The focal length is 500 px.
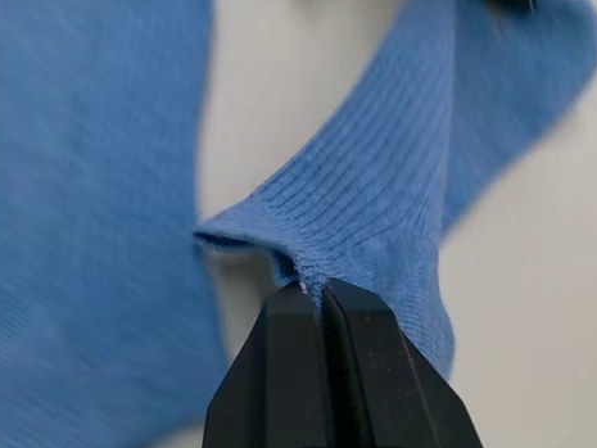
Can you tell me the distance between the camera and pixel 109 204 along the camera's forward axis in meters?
0.122

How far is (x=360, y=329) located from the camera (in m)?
0.073

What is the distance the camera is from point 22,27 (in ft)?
0.434

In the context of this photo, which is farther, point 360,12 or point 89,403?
point 360,12

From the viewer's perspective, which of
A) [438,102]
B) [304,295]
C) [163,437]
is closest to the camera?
[304,295]

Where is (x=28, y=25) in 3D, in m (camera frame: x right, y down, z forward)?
(-0.073, -0.054, 0.133)

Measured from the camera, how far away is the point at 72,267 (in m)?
0.115

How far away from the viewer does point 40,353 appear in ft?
0.344

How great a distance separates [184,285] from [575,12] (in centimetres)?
17.9

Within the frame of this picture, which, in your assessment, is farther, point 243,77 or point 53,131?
point 243,77

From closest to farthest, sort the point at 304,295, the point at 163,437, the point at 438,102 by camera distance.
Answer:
the point at 304,295
the point at 163,437
the point at 438,102

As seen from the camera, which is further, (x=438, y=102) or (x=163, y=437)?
(x=438, y=102)

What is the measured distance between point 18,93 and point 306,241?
0.271 feet

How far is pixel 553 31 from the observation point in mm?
193

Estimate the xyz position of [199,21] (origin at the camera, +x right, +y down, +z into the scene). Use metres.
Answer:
(-0.030, -0.062, 0.154)

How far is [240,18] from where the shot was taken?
6.56 inches

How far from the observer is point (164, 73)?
14.2 cm

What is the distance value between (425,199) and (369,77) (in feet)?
0.126

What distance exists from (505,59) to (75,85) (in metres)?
0.147

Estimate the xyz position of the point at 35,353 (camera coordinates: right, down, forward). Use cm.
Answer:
(-5.7, 2.8, 10.4)

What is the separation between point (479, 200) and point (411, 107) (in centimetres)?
4.8

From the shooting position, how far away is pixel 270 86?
0.522ft
